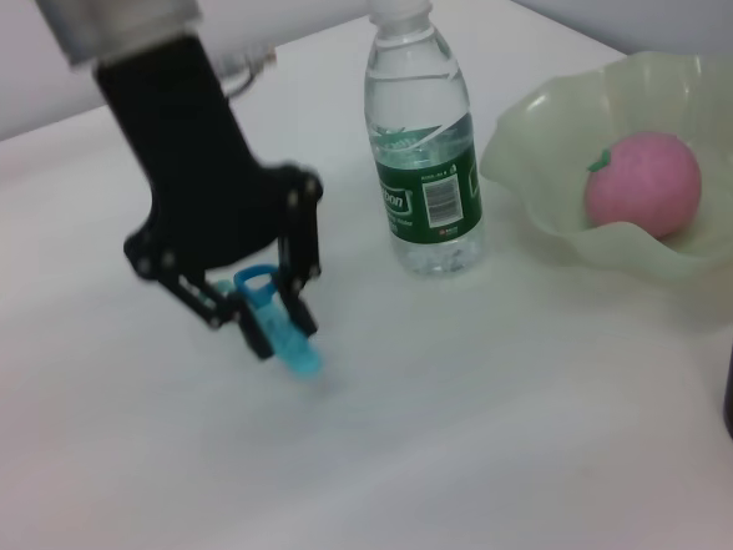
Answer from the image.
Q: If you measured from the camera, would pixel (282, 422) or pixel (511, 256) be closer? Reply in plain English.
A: Pixel (282, 422) is nearer the lens.
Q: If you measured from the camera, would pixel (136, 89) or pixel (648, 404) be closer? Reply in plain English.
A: Pixel (136, 89) is nearer the lens.
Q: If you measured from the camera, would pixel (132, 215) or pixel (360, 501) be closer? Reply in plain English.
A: Pixel (360, 501) is nearer the lens.
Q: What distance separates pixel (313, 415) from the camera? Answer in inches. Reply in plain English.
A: I'd estimate 15.8 inches.
